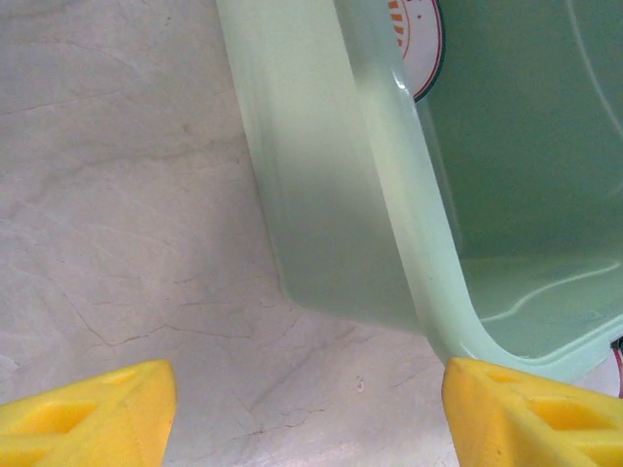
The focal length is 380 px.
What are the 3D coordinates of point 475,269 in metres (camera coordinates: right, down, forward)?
(0.139, 0.029, 0.312)

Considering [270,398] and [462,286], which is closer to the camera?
[462,286]

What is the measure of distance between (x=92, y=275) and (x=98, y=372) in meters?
0.060

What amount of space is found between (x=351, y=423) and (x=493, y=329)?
18.1 centimetres

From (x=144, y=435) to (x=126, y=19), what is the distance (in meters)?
0.292

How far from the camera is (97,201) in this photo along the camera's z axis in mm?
247

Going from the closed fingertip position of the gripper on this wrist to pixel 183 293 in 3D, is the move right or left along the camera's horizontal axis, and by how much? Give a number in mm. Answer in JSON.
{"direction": "left", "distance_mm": 85}

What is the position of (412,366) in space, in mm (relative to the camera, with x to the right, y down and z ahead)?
(94, 117, 337)

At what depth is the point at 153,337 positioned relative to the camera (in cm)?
25.0

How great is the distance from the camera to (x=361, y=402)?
1.017 ft

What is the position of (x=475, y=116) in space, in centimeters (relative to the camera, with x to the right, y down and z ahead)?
(15.6, -10.9, 35.0)

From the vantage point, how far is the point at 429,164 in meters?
0.120

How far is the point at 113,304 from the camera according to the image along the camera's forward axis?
24.3 cm

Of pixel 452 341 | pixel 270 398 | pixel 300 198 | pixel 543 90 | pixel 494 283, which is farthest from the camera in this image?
pixel 543 90

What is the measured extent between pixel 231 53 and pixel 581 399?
30.0cm

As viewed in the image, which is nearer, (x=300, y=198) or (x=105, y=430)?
(x=105, y=430)

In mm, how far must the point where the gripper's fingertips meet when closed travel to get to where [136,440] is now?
39

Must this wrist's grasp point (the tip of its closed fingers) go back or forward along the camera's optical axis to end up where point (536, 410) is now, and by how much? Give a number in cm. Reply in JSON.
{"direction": "back", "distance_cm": 2.4}

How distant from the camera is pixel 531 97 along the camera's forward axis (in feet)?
1.006

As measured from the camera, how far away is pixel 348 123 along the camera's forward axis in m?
0.155

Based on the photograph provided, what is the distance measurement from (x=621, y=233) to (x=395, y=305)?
21.7 cm

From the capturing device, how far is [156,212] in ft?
0.860

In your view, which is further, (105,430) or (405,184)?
(405,184)

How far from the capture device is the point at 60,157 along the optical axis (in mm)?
242

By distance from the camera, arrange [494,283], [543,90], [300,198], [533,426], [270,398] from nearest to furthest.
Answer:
[533,426], [300,198], [494,283], [270,398], [543,90]

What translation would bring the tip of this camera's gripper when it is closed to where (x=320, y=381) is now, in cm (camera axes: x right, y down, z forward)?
(1.1, 7.9, 20.4)

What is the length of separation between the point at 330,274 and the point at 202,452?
15.5 centimetres
